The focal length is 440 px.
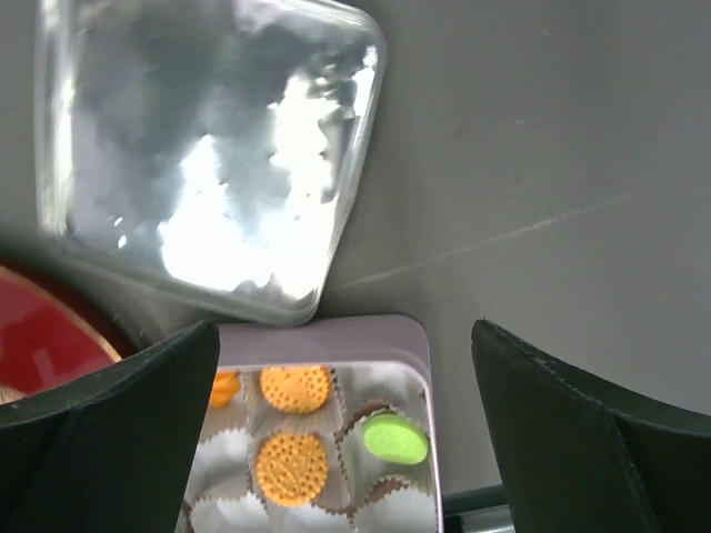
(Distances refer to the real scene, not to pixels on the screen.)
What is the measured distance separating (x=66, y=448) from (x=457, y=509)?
1.101 feet

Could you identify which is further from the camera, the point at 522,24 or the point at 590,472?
the point at 522,24

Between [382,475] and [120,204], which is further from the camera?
[382,475]

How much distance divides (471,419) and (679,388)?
13.2 centimetres

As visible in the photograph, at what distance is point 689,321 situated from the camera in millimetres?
260

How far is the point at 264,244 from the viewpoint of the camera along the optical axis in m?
0.272

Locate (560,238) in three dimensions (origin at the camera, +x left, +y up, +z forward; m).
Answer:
(-0.120, 0.019, 0.253)

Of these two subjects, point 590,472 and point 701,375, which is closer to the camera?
point 590,472

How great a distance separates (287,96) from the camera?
242mm

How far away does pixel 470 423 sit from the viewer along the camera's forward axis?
301 mm

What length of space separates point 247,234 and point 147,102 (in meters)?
0.095

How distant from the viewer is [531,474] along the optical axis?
100 mm

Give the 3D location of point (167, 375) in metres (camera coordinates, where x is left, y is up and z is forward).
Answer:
(0.046, -0.026, 0.105)

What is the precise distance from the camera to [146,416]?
9.4 centimetres

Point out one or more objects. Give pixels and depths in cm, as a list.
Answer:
- shiny lid [201,156]: 25.8 cm
- tin [417,334]: 26.4 cm

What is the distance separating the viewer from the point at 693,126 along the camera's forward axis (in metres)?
0.226

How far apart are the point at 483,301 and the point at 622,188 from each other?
10.0 centimetres

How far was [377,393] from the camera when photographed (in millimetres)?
281
